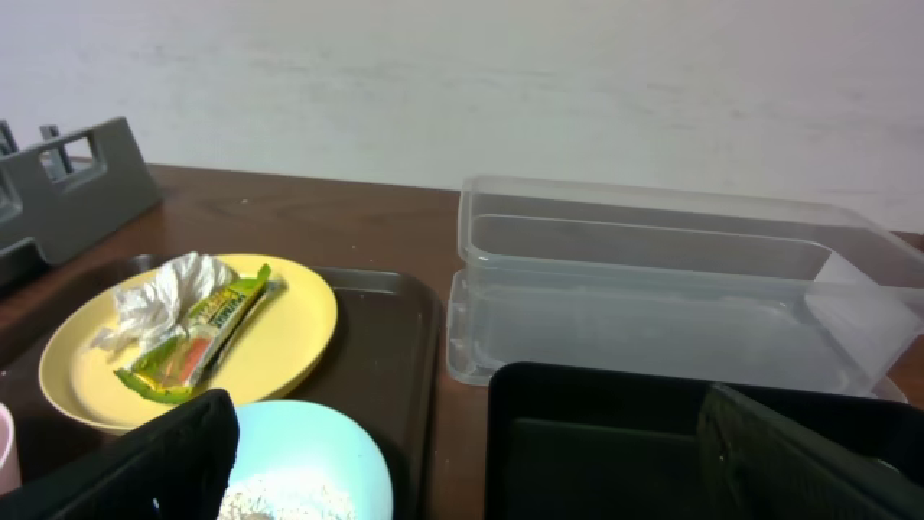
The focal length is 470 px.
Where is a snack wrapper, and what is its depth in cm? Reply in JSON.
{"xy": [162, 374], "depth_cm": 29.9}
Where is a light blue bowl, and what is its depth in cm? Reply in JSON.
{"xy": [299, 435], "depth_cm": 24.3}
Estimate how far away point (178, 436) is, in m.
0.078
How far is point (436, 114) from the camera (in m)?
0.572
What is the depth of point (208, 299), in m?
0.357
